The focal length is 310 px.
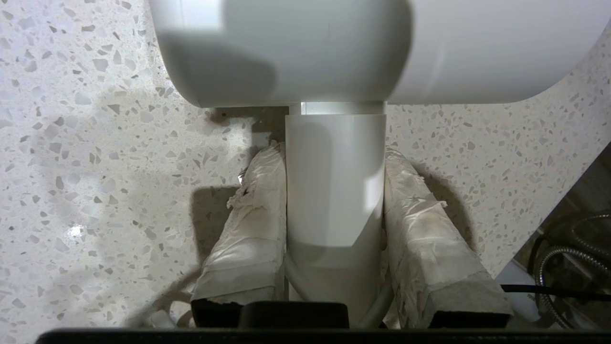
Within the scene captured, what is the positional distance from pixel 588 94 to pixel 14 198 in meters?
0.292

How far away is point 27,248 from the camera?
133mm

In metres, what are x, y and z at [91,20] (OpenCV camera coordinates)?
(-0.083, -0.059, 0.119)

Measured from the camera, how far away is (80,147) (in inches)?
5.06

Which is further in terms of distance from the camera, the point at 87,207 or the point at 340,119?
the point at 87,207

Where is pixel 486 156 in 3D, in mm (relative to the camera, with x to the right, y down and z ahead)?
(100, -9, 171)

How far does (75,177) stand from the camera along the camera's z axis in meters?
0.131

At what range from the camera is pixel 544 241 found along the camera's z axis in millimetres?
538

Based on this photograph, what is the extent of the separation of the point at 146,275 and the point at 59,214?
0.046 meters

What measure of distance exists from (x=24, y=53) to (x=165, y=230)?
0.287 feet

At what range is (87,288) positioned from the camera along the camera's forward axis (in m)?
0.143

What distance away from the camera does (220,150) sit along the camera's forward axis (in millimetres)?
141

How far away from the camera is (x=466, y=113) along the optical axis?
0.162 meters

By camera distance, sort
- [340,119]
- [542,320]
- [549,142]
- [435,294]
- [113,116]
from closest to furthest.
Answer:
1. [435,294]
2. [340,119]
3. [113,116]
4. [549,142]
5. [542,320]

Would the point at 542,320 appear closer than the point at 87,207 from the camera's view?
No

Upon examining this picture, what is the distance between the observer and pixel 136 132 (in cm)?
13.2

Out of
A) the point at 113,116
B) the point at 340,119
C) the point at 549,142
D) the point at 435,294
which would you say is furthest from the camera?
the point at 549,142

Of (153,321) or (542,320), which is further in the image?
(542,320)

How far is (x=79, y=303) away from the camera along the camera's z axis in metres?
0.144

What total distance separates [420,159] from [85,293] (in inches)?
6.92

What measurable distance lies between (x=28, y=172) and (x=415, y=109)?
0.175 metres

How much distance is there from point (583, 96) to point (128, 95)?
23.8 centimetres

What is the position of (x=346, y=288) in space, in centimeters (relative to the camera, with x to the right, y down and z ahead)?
(1.5, 4.1, 11.1)
